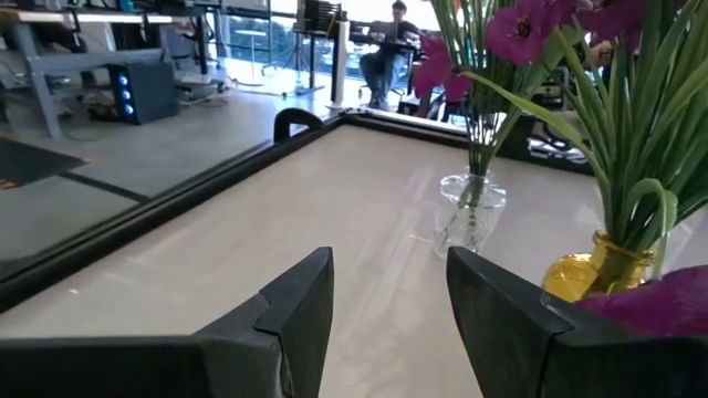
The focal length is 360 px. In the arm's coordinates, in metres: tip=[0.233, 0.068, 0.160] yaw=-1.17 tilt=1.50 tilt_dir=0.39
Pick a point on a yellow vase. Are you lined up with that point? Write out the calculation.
Yellow vase: at (608, 271)
Going straight down, the gripper lands: below the image
Error right in the image ~ 0.149 m
Error up in the image ~ 0.087 m
Image right, in the arm's axes = (cos(yaw), sin(yaw)) = (cos(-1.17), sin(-1.17)) = (0.390, -0.921)
Image up, in the arm's axes = (-sin(yaw), cos(yaw)) = (0.921, 0.390)
Move = error right * image right + error up * image up = 0.149 * (0.390, -0.921) + 0.087 * (0.921, 0.390) = (0.138, -0.103) m
Target = tip + move = (0.233, 0.068) + (0.138, -0.103) = (0.371, -0.035) m
Distance to move = sqrt(0.138**2 + (-0.103)**2) = 0.172 m
Lined up (within 0.02 m)? 0.172 >= 0.02, so no
